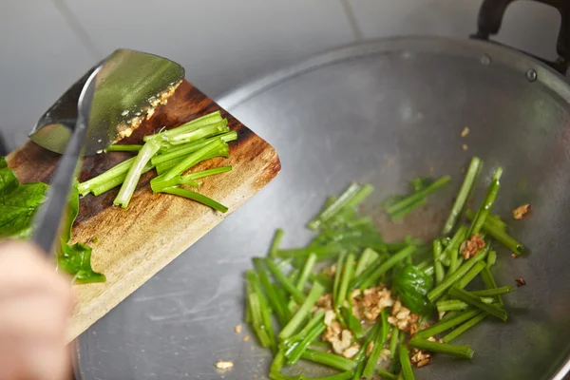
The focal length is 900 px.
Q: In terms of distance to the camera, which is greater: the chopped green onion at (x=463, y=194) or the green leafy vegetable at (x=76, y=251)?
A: The chopped green onion
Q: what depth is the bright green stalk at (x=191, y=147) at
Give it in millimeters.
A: Around 572 millimeters
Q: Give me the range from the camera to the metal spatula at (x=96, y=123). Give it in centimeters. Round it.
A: Around 58 centimeters
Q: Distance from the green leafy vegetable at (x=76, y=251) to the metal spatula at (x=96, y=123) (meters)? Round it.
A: Around 0.09 meters
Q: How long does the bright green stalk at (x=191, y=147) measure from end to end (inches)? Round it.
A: Around 2 inches
